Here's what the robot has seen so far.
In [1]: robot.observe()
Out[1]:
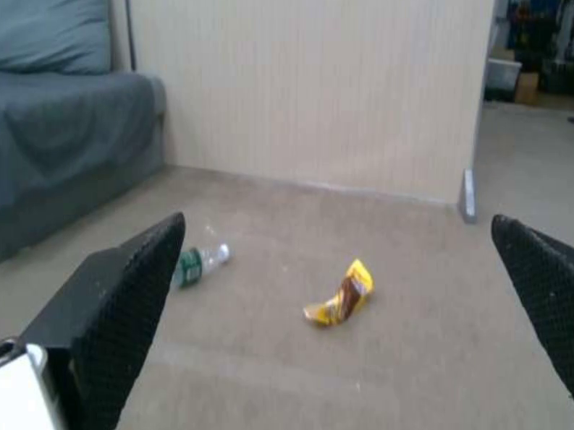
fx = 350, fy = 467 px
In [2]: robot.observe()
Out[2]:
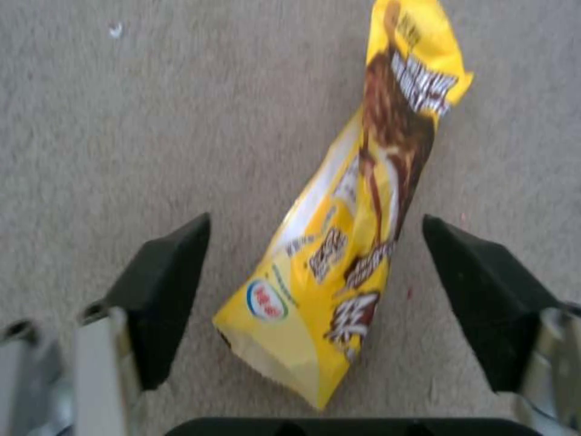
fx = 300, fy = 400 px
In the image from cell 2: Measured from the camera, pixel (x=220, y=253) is sixteen centimetres away.
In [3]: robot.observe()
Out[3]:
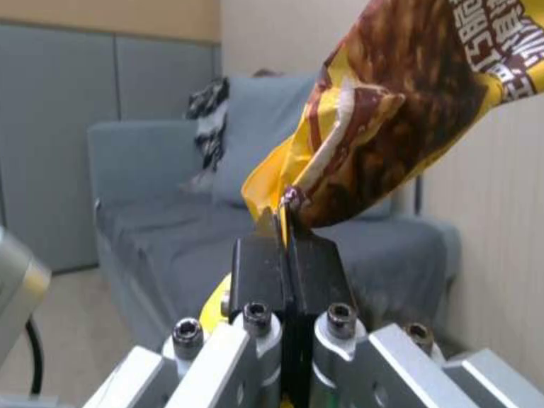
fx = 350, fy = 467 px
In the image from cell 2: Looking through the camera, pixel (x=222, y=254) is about sixteen centimetres away.
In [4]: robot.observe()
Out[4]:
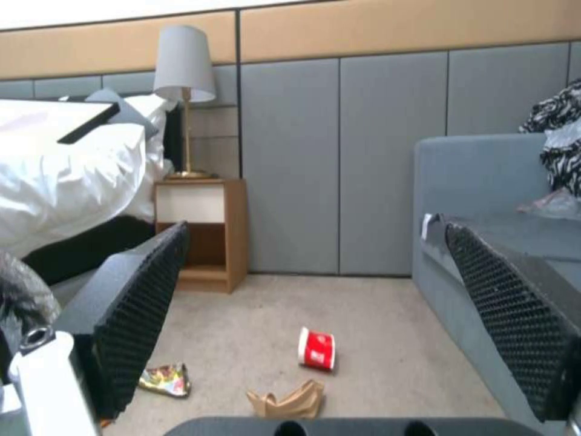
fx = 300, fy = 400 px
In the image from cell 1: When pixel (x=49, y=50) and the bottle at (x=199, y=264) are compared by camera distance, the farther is pixel (x=49, y=50).
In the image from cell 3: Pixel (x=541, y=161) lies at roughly eighty centimetres from the camera.
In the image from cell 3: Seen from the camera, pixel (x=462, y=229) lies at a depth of ninety-three centimetres.
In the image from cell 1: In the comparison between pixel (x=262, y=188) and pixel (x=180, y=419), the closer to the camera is pixel (x=180, y=419).
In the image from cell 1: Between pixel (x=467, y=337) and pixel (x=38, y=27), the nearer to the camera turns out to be pixel (x=467, y=337).
